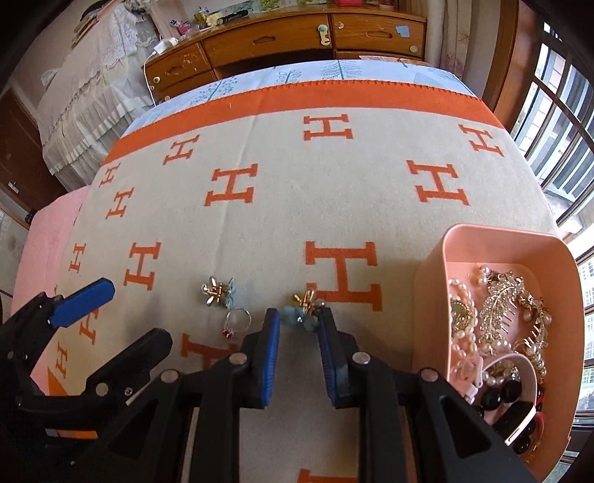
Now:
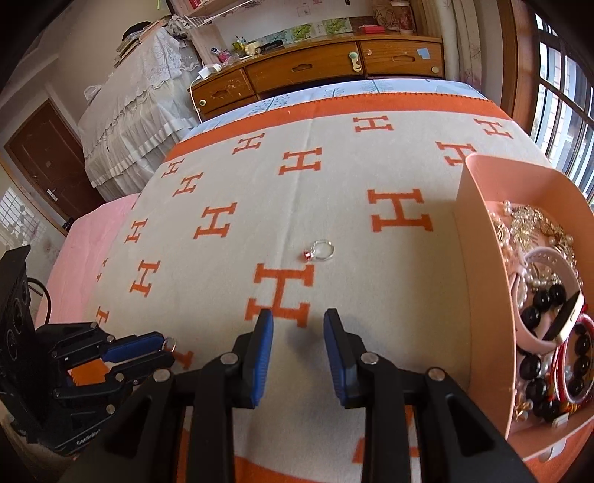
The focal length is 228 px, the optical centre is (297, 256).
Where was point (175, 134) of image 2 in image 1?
[128, 115]
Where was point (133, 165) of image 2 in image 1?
[88, 149]
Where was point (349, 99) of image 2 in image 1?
[304, 87]
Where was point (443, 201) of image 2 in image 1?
[403, 262]
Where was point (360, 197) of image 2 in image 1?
[295, 253]
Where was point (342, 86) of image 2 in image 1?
[300, 68]
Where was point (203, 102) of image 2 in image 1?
[157, 79]
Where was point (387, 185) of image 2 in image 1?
[332, 234]
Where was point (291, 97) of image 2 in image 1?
[239, 82]
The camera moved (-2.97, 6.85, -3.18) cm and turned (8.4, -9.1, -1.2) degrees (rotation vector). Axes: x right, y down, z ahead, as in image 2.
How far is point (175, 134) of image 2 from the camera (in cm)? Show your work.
Match in image 1: (128, 115)
Lens distortion: too large to triangulate
Depth by eye ≈ 98.4 cm
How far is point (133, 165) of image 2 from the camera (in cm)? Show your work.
Match in image 1: (88, 149)
Lens distortion: too large to triangulate
Depth by eye ≈ 117.9 cm
